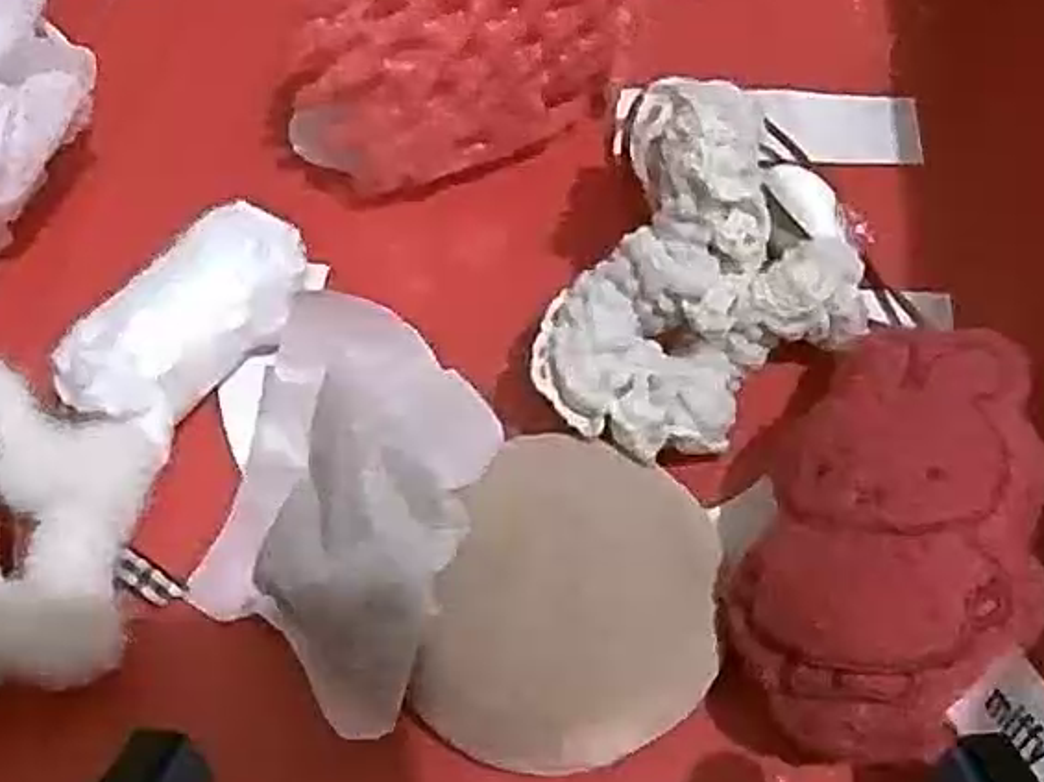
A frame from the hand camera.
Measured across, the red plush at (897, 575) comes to 3.9 centimeters.
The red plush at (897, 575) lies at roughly 14.4 centimeters from the camera.
